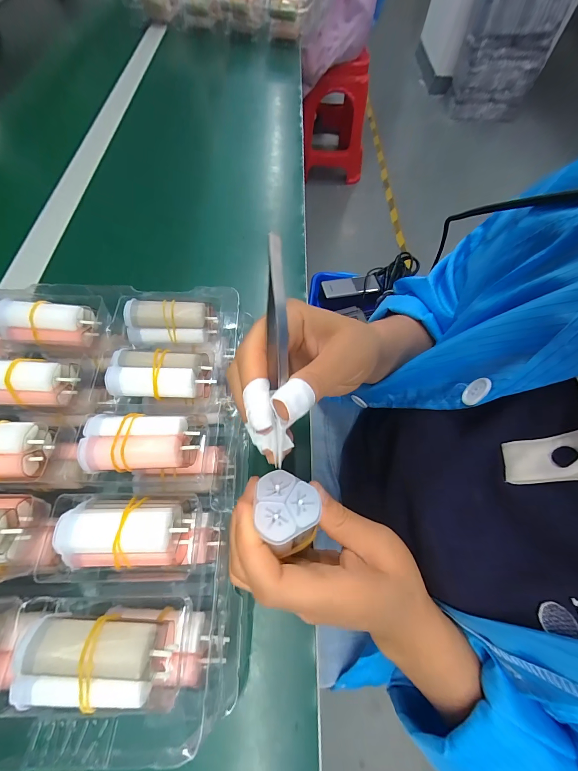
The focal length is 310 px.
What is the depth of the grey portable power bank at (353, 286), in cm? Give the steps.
Endpoints: (322, 290), (377, 283)
True size: about 12.4 cm
Size in pixels = sqrt((377 - 322)^2 + (290 - 283)^2) = 55 px
Depth = focal length * true size / size in pixels = 310 * 12.4 / 55 = 69.9 cm
